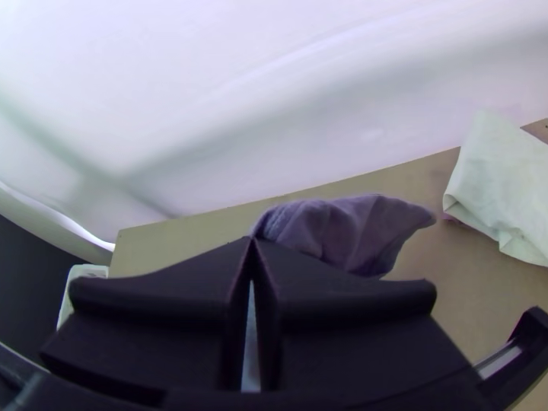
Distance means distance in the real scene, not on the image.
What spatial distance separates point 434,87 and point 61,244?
1822 millimetres

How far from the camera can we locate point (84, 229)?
38.93 inches

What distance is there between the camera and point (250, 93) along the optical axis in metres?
0.408

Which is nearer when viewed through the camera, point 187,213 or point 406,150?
point 406,150

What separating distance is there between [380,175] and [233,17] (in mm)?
353

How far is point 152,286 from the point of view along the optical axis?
44 millimetres

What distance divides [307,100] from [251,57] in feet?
0.411

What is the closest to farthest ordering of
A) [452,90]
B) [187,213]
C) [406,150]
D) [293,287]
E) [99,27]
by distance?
[293,287]
[99,27]
[452,90]
[406,150]
[187,213]

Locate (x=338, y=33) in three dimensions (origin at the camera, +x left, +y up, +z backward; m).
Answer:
(-0.099, 0.243, -0.310)

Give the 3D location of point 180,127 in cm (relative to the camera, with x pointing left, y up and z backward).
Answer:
(18.3, 15.1, -47.4)

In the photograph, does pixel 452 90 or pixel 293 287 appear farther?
pixel 452 90

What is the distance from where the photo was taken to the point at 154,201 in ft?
2.371

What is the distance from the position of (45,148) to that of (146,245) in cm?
40.6

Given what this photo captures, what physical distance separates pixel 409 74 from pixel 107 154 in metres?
0.670

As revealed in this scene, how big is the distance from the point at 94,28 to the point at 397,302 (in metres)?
0.468

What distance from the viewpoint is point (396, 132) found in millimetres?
476

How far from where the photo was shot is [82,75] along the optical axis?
13.18 inches

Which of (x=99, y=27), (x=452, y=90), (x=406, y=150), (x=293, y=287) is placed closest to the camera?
(x=293, y=287)

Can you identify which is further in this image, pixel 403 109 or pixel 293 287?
pixel 403 109

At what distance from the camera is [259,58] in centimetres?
35.0

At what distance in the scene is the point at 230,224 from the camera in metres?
0.559

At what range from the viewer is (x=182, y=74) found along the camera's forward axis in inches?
14.50

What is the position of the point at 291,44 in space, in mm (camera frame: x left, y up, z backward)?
(-29, 233, -329)
